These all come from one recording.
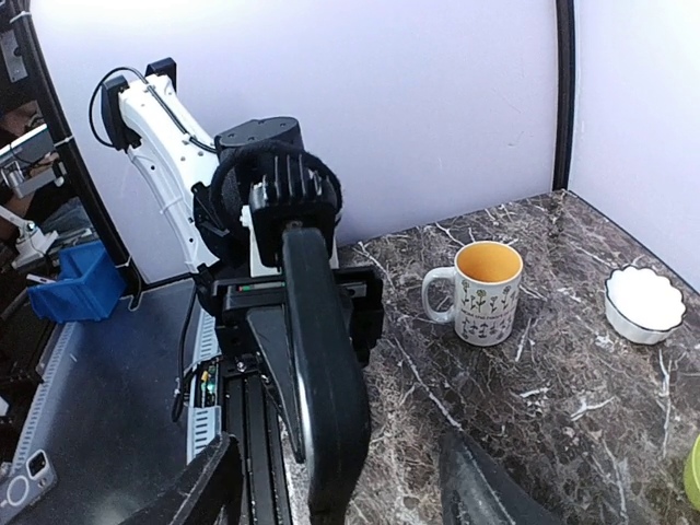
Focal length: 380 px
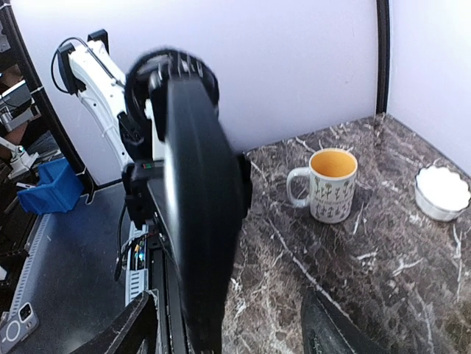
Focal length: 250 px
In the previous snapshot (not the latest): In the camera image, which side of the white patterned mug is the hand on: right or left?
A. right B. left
B

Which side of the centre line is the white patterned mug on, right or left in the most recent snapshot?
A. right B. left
A

